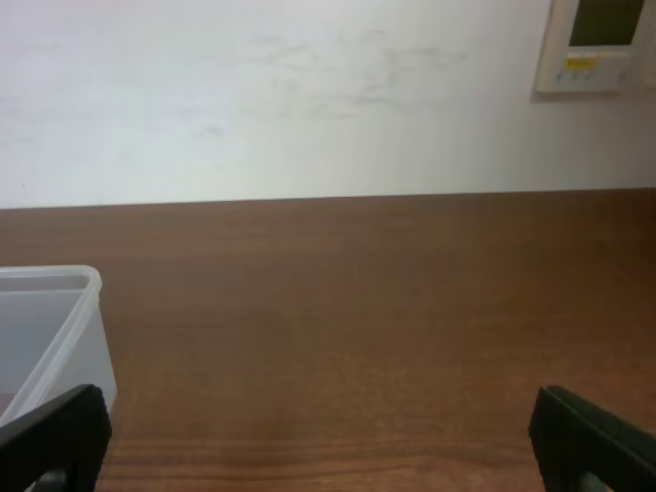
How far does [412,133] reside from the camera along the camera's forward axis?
0.60 m

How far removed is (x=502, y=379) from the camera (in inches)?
13.16

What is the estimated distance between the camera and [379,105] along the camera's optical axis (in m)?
0.58

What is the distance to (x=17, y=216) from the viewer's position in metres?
0.57

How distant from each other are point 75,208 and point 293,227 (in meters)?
0.31

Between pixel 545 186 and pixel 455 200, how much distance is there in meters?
0.14

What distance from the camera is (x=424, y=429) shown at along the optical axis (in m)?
0.29

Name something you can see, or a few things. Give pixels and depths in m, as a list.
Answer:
- wall panel (622,40): 0.560 m
- white wall (224,94): 0.556 m

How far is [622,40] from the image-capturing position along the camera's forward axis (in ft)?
1.84

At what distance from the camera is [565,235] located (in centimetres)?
53.8

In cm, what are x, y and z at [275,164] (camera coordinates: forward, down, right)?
(60.5, -11.1, -7.2)

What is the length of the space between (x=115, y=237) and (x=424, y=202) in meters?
0.41

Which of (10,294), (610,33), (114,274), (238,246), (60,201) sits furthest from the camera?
(60,201)

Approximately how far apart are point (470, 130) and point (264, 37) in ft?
0.97

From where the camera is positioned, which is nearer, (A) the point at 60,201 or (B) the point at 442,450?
(B) the point at 442,450

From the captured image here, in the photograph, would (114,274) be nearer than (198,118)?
Yes

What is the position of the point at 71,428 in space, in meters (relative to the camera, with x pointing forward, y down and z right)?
(0.081, 0.034, -0.048)

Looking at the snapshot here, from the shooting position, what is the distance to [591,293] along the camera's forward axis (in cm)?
43.5
